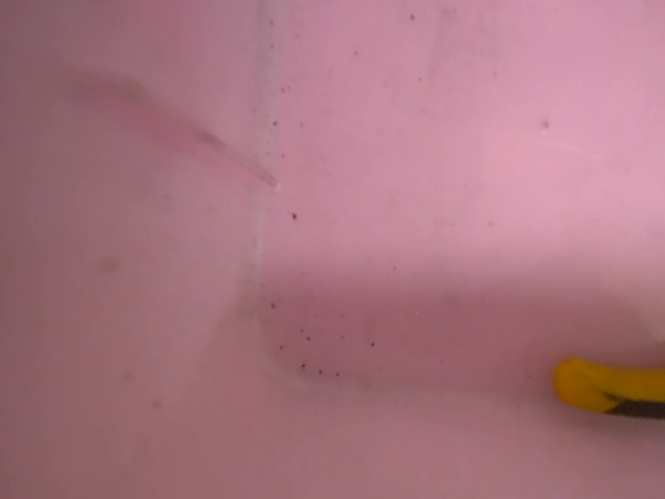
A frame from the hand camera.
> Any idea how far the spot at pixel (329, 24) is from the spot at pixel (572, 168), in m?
0.072 metres
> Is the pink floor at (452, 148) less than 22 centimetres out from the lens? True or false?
true
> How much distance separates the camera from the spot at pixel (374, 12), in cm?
9.8 centimetres
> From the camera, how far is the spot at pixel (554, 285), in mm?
93 millimetres
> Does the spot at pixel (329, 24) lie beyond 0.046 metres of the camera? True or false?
true
